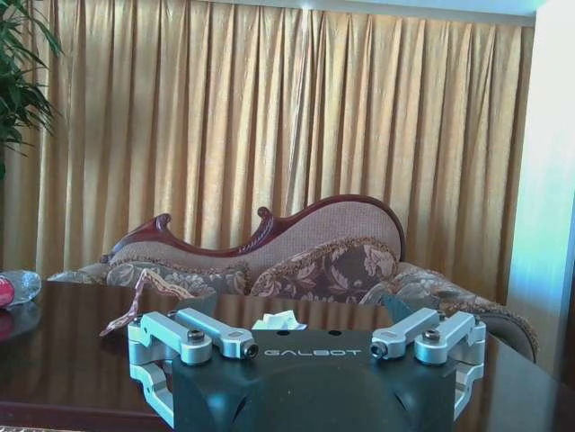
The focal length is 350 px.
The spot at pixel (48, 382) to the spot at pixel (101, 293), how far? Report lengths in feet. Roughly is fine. ~1 ft
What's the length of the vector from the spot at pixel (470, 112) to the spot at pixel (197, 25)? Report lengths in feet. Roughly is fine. ~7 ft
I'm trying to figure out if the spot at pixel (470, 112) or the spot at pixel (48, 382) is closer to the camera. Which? the spot at pixel (48, 382)
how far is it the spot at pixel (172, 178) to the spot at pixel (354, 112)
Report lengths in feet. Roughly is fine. ~5 ft
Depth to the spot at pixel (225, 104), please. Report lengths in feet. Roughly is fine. ~8 ft
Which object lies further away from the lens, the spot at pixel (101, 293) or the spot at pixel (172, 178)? the spot at pixel (172, 178)
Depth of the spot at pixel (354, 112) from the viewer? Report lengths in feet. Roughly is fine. ~8 ft
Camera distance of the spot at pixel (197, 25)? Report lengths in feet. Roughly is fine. ~8 ft
